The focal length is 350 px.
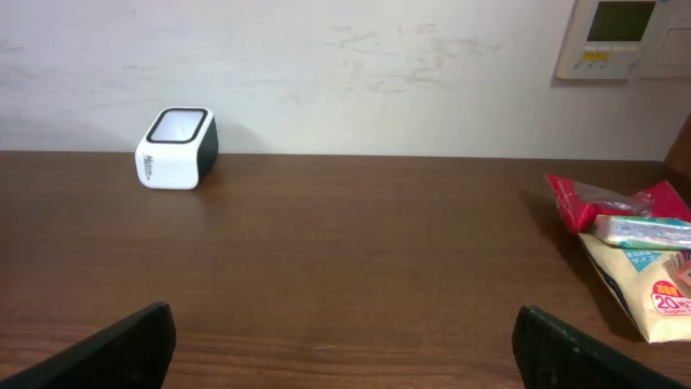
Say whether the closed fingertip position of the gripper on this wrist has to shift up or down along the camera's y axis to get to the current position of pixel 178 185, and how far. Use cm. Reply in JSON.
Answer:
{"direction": "up", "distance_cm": 4.6}

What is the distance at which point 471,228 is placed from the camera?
433 mm

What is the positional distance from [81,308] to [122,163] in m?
0.34

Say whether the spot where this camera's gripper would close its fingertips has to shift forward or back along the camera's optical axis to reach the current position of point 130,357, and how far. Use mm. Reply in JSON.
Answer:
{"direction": "back", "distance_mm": 19}

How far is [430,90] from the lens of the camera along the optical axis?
0.58 m

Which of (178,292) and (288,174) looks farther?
(288,174)

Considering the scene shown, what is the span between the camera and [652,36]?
525 millimetres

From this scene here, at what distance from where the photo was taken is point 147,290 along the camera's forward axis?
13.36 inches

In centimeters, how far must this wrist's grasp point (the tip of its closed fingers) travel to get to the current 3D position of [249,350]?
22.1

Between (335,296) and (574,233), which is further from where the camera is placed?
(574,233)

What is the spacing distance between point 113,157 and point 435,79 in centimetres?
56.9

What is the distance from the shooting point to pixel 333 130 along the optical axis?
2.014ft

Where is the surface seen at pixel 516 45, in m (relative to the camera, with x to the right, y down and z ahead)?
(0.271, -0.229, 0.542)

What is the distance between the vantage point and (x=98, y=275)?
0.36 meters

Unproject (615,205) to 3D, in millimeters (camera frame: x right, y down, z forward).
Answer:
(305, 14, 387)

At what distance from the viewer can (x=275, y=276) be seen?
0.36m

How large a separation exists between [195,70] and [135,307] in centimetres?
39.8

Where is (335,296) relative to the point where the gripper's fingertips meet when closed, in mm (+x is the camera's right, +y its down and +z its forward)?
(-7, 64, 239)

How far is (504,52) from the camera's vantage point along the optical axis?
0.55 meters

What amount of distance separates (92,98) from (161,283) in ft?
1.42

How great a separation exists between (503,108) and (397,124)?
17.9cm

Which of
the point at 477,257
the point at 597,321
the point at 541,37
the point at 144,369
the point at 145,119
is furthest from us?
the point at 145,119

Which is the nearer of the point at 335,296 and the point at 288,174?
the point at 335,296

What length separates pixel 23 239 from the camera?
407mm

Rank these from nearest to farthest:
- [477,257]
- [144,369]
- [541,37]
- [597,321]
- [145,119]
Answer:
[144,369]
[597,321]
[477,257]
[541,37]
[145,119]

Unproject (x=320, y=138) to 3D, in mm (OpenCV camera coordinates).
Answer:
(-39, -96, 622)

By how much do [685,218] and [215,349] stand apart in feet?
1.69
